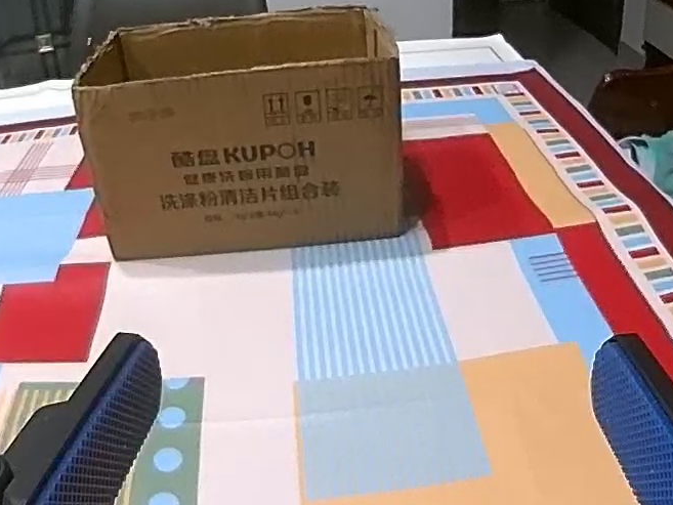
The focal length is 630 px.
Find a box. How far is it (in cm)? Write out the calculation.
Location: (244, 133)
Opposite edges: (84, 149), (399, 117)
Span in pixels = sqrt((399 - 84)^2 + (149 - 117)^2) = 317 px
Physical span ≈ 22.9 cm
Distance = focal length * physical span / span in pixels = 630 * 22.9 / 317 = 45.5 cm
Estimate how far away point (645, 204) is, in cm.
51.6
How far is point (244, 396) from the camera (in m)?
0.362
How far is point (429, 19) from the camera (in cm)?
169.9
